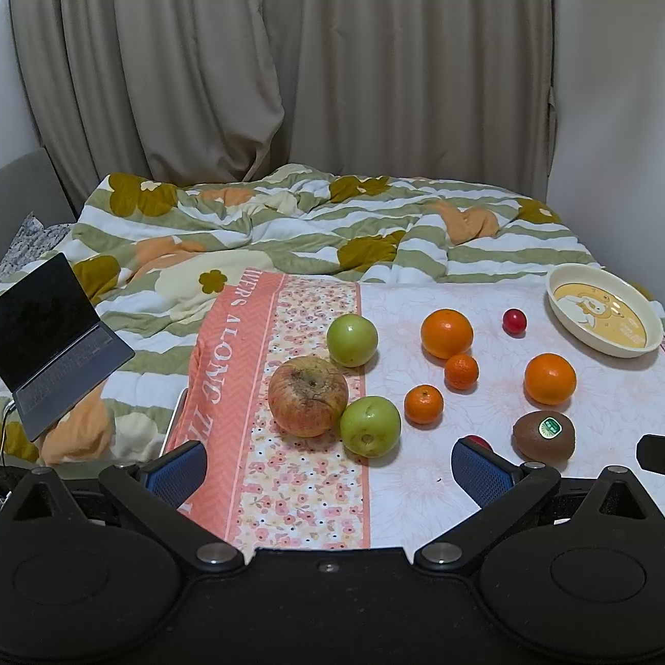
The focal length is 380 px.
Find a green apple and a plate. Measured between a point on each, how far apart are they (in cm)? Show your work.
Green apple: pixel (370, 421), depth ≈ 30.9 cm
Plate: pixel (598, 308), depth ≈ 46.8 cm
Gap in the image plane ≈ 38.8 cm
Depth gap = 46.8 - 30.9 = 15.9 cm
Straight-line distance = sqrt(gap in the image plane^2 + depth gap^2) = sqrt(38.8^2 + 15.9^2) = 41.9 cm
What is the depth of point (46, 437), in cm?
59.6
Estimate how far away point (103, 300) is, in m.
0.86
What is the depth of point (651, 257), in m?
0.80
